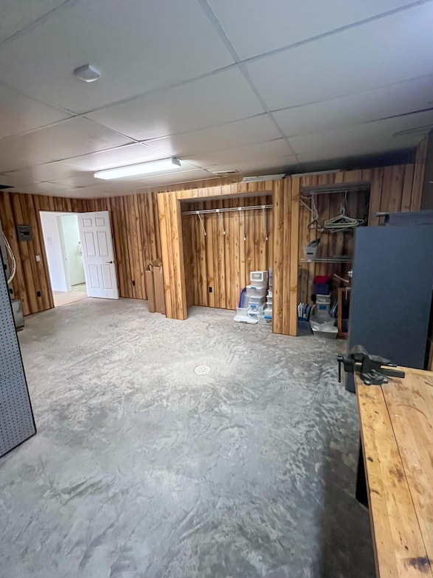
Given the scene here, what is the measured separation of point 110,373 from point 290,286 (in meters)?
2.61

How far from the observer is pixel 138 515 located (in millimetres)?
1578

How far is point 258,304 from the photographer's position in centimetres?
460

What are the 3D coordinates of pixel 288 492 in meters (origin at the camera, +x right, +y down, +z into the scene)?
(0.44, 1.24, 1.67)

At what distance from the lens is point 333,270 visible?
13.7 ft

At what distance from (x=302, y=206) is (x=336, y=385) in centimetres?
272

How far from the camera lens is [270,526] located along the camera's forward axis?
1488mm

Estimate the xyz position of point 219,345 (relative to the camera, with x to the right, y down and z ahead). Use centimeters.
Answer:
(4, 78, 372)

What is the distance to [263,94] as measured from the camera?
5.73ft

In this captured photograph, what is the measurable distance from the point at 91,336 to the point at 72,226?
5515 mm

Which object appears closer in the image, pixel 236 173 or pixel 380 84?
pixel 380 84

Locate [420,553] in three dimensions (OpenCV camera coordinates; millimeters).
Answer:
(515, 667, 694)

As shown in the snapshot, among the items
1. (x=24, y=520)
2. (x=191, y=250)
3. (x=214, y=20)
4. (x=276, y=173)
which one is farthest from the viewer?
(x=191, y=250)

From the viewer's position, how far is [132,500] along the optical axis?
167 centimetres

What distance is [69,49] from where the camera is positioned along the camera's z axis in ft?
4.08

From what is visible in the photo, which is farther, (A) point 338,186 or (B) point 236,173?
(B) point 236,173

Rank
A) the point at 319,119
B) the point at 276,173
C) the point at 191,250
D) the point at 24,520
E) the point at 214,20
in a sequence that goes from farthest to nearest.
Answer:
the point at 191,250, the point at 276,173, the point at 319,119, the point at 24,520, the point at 214,20

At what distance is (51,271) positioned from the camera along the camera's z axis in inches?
308

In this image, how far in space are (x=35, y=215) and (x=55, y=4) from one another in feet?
18.1

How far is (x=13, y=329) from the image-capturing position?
2035mm

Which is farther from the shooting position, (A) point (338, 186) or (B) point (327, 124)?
(A) point (338, 186)

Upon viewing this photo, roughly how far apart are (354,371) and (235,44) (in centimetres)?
175

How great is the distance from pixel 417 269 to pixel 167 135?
2.48m
